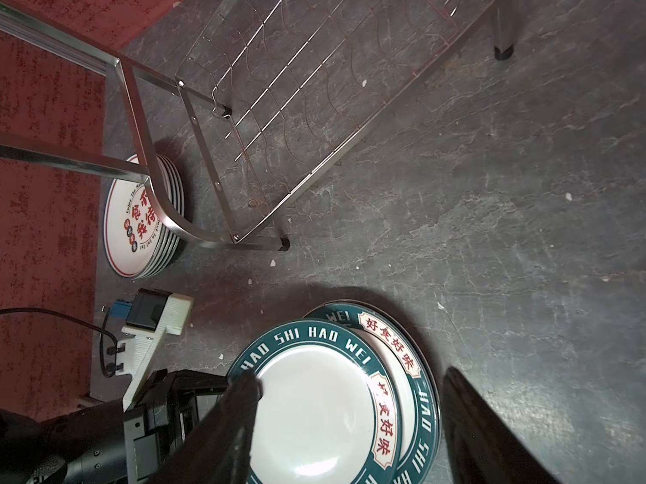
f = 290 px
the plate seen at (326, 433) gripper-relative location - 1 inch to the left; 9 inches down; 5 inches forward
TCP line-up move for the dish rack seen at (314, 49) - 2 inches to the left; 4 inches up
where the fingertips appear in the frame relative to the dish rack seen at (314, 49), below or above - below
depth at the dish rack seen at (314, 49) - 15 inches
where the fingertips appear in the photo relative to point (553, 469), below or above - above
